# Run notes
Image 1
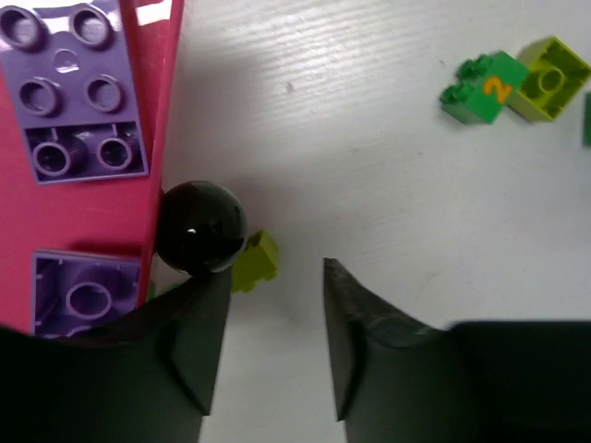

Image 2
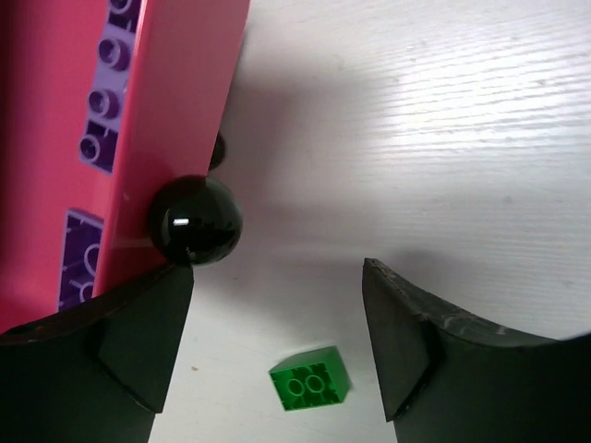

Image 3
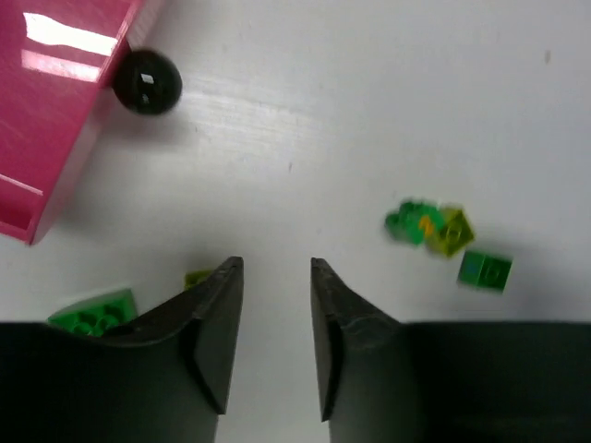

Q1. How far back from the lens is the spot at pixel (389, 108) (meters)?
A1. 0.286 metres

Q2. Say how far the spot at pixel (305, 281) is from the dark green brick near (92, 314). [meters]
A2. 0.153 metres

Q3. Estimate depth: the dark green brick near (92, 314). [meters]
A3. 0.236 metres

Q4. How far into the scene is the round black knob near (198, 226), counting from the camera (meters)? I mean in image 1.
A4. 0.105 metres

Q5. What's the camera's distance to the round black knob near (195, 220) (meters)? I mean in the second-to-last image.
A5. 0.123 metres

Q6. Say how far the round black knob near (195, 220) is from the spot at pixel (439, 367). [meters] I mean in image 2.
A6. 0.085 metres

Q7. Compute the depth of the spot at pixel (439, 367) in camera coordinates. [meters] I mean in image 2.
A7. 0.073 metres

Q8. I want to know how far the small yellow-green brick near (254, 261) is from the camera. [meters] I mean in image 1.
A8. 0.212 metres

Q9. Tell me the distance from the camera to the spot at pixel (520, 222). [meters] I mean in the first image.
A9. 0.237 metres

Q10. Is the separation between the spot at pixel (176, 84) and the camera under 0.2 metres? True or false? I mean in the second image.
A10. true

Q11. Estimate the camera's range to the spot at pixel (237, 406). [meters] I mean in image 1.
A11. 0.278 metres

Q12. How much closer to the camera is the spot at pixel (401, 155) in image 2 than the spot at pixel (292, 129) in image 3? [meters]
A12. 0.050 metres

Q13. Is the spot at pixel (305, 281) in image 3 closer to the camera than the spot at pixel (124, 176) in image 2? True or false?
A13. false

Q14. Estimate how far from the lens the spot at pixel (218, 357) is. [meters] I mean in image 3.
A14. 0.108 metres

